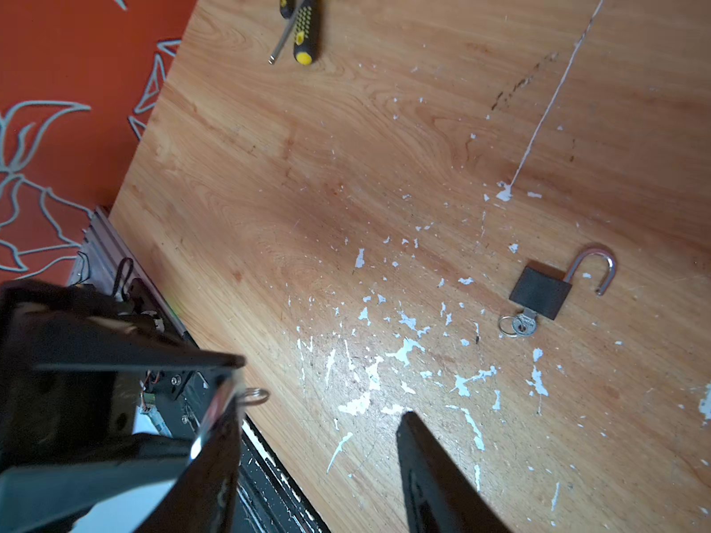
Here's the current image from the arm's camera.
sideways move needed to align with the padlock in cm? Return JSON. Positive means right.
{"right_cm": 17.0}
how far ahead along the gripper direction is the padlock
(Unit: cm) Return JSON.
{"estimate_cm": 13.0}
